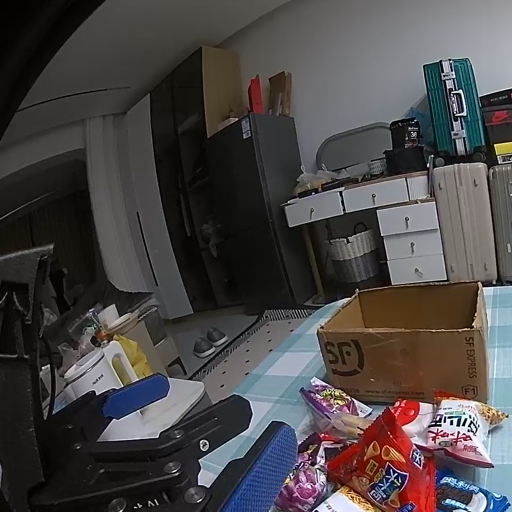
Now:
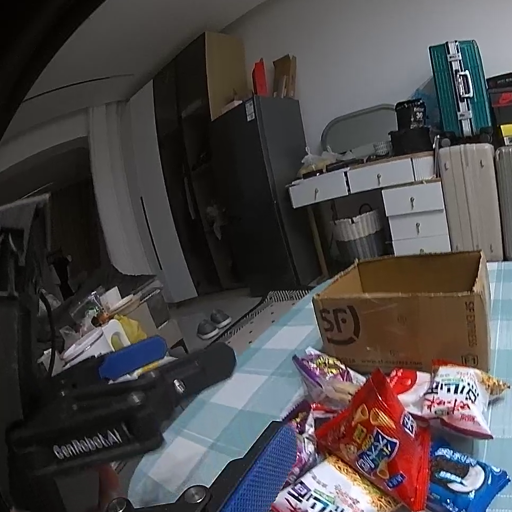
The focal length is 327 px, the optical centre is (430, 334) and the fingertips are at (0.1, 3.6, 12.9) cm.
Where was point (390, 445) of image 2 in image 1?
[401, 478]
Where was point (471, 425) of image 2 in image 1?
[474, 455]
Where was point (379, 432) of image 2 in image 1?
[390, 466]
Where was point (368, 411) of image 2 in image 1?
[379, 447]
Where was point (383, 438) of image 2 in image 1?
[394, 472]
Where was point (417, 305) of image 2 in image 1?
[419, 340]
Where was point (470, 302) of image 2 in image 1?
[470, 337]
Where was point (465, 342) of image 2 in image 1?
[465, 374]
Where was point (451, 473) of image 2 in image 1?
[455, 500]
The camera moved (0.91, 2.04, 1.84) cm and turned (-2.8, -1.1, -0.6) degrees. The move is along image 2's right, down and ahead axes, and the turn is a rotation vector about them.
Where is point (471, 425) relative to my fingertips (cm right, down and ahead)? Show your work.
Match in image 1: (474, 455)
Lens distortion: too large to triangulate
Depth: about 27.5 cm
Right of the camera: about 3.6 cm
Down from the camera: about 7.9 cm
Offset = (right, down, depth) - fingertips = (3.6, 7.9, 27.5) - (0.1, 3.6, 12.9) = (3.5, 4.3, 14.6) cm
Is that point where the fingertips would close? no
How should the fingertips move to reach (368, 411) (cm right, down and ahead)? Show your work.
Match in image 1: (379, 447)
Lens distortion: too large to triangulate
Depth: about 23.8 cm
Right of the camera: about -4.7 cm
Down from the camera: about 5.8 cm
Offset = (right, down, depth) - fingertips = (-4.7, 5.8, 23.8) - (0.1, 3.6, 12.9) = (-4.8, 2.2, 10.9) cm
Is that point where the fingertips would close? no
